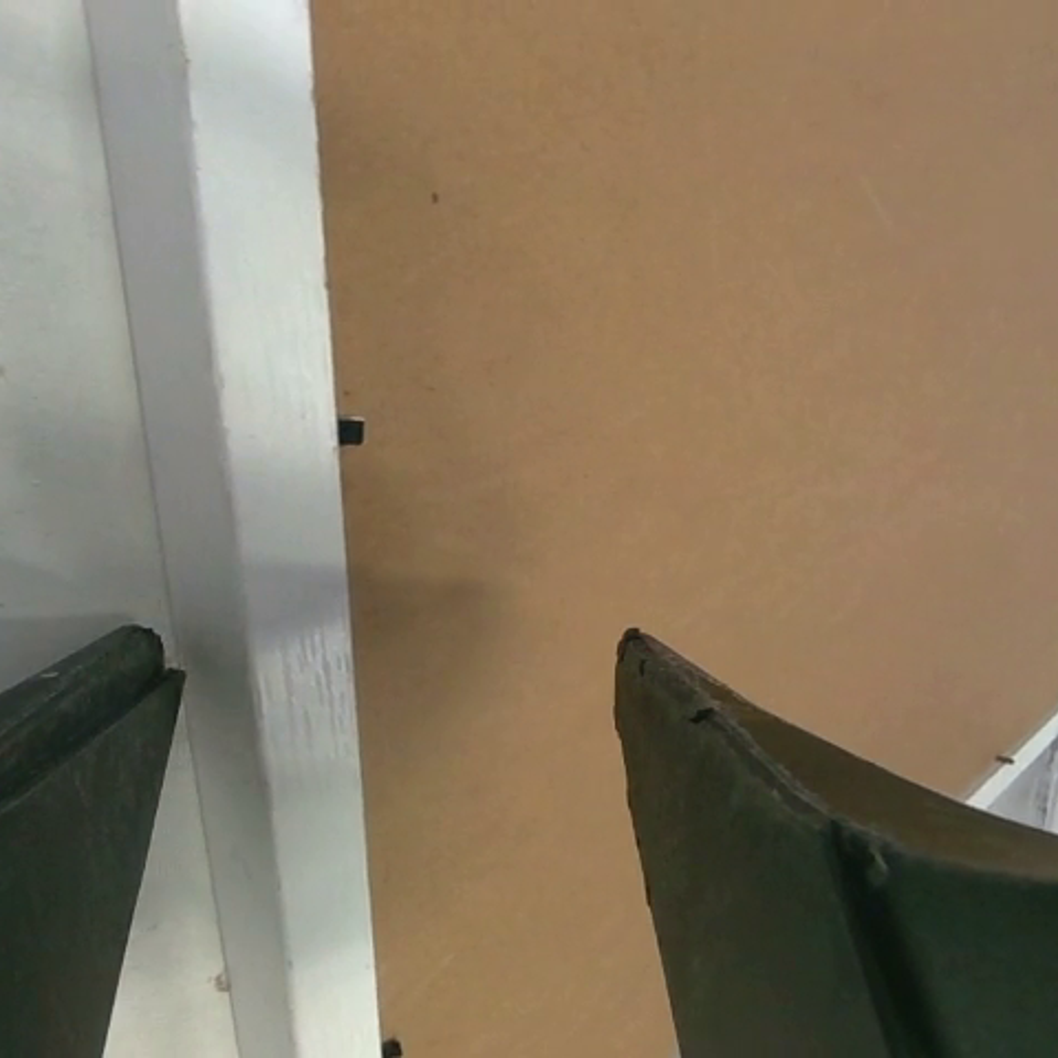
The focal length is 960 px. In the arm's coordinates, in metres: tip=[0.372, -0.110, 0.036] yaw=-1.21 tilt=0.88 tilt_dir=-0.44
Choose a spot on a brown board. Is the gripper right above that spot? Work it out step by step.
Brown board: at (752, 241)
Going straight down, the gripper lands at: (365, 637)
Error right in the picture: about 0.118 m
Error up in the picture: about 0.060 m
Picture right, in the arm's axes = (cos(yaw), sin(yaw)) = (cos(-1.21), sin(-1.21)) = (0.353, -0.936)
Picture up, in the arm's axes = (-sin(yaw), cos(yaw)) = (0.936, 0.353)
Move = error right * picture right + error up * picture up = 0.118 * (0.353, -0.936) + 0.060 * (0.936, 0.353) = (0.098, -0.089) m
New position = tip + move = (0.372, -0.110) + (0.098, -0.089) = (0.470, -0.199) m
Distance to move = sqrt(0.098^2 + (-0.089)^2) = 0.132 m
Lined up (within 0.02 m)? 0.132 >= 0.02, so no
